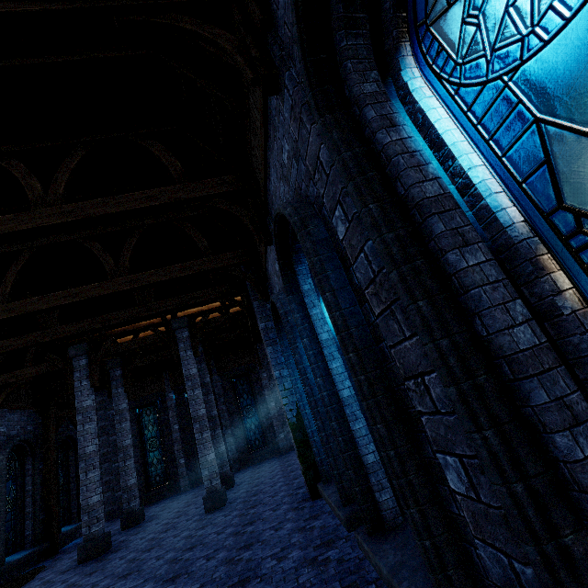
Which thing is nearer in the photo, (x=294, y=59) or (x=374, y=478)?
(x=294, y=59)

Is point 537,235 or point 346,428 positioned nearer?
point 537,235

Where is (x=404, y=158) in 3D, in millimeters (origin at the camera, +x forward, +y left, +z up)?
(1606, -605, 740)

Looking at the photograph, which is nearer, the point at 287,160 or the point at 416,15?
the point at 416,15

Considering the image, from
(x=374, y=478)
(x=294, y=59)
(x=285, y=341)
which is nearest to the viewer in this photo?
(x=294, y=59)

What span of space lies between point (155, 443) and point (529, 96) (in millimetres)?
21745

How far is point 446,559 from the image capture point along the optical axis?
80.6 inches

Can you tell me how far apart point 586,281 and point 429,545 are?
2.03 metres

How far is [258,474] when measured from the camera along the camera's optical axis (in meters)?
14.0

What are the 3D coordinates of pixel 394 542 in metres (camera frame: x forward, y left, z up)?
(3.18, -1.09, -2.69)

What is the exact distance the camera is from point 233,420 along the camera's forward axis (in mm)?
18734

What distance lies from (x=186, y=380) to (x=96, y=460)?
398 centimetres

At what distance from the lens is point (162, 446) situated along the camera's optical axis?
18.1 meters

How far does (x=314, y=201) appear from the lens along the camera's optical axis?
3.14m

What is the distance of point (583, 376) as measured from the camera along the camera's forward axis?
1301mm

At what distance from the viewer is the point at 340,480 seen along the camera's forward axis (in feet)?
15.7

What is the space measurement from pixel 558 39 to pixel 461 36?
0.53 m

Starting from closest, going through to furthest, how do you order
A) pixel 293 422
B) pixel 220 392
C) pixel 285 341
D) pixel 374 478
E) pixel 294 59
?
1. pixel 294 59
2. pixel 374 478
3. pixel 285 341
4. pixel 293 422
5. pixel 220 392

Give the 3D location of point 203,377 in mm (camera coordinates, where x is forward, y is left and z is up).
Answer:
(14852, 4571, -4200)

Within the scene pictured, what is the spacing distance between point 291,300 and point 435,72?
3.30 meters

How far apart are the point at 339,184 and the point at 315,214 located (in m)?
0.86

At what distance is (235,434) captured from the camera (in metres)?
18.4

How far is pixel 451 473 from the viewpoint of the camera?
1.86 m
